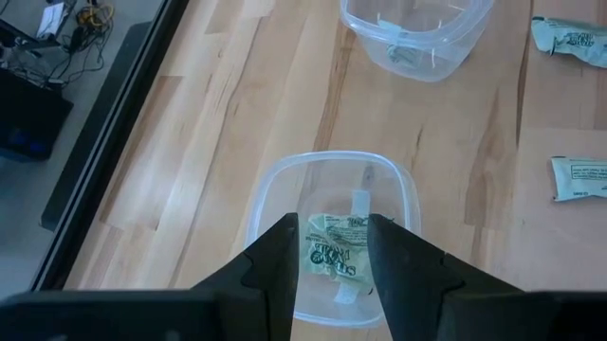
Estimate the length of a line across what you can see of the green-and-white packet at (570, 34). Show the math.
True span: about 1.7 cm
Endpoints: (566, 53), (574, 22)
Apparent span = sqrt((574 - 566)^2 + (53 - 22)^2) = 32 px
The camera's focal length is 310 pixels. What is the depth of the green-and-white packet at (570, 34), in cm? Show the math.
Distance from the camera = focal length * true span / apparent span = 310 * 1.7 / 32 = 16.5 cm
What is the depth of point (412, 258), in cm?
7.2
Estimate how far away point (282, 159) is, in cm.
24.1
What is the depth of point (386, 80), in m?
0.228
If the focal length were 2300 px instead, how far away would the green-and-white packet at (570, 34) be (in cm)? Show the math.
Distance from the camera = focal length * true span / apparent span = 2300 * 1.7 / 32 = 122.2 cm
